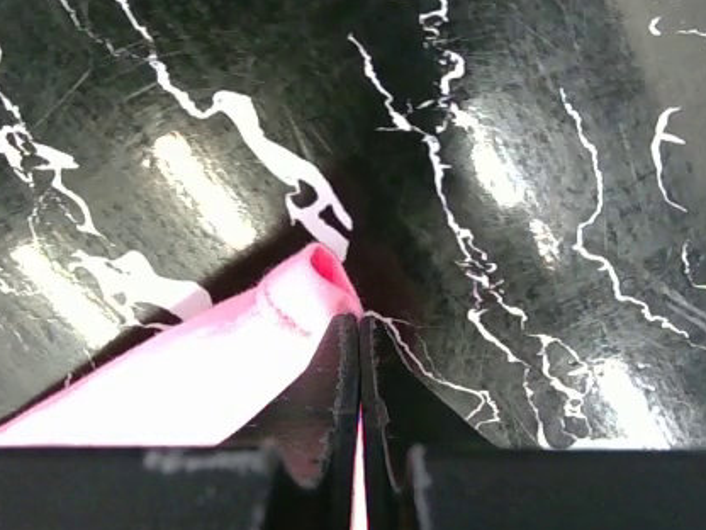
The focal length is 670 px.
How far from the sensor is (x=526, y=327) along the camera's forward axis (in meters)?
0.182

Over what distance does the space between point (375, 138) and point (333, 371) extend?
0.216ft

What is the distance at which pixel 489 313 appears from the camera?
180mm

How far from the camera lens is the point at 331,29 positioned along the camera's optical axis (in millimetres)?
143

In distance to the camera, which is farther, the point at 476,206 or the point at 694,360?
the point at 694,360

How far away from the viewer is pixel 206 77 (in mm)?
150

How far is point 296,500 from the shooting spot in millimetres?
43

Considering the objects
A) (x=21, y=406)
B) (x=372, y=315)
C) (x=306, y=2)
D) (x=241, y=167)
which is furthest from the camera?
(x=21, y=406)

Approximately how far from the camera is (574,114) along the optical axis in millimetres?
151

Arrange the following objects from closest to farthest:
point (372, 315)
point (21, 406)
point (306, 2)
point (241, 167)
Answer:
point (306, 2) → point (241, 167) → point (372, 315) → point (21, 406)

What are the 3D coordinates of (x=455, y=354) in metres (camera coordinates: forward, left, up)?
(0.188, -0.029, -0.025)

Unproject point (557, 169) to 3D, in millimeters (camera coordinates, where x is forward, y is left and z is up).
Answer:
(158, -49, 23)

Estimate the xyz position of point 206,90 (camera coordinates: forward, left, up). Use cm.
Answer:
(15.2, 3.4, 4.0)

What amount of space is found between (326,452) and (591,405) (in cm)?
14.0

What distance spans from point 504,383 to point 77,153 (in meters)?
0.130

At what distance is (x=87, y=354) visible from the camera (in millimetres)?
193

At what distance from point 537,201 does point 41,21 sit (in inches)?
4.77

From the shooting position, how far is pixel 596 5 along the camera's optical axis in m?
0.138

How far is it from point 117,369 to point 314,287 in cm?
6.6

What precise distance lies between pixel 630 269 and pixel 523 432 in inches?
2.44

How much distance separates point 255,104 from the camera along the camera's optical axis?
15.3 centimetres

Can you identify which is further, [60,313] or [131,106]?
[60,313]
